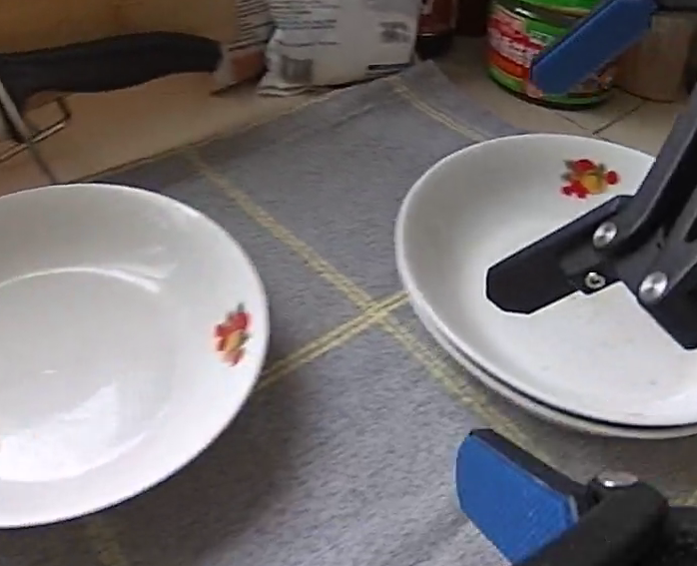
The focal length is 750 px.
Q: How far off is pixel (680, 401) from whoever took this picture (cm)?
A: about 27.5 centimetres
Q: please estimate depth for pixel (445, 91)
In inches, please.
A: about 18.6 inches
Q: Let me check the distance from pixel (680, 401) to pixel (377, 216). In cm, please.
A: about 17.9 centimetres
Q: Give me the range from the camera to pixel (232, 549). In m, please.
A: about 0.241 metres
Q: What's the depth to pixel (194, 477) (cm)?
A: about 26.1 centimetres
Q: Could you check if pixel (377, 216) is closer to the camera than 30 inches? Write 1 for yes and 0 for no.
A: 1
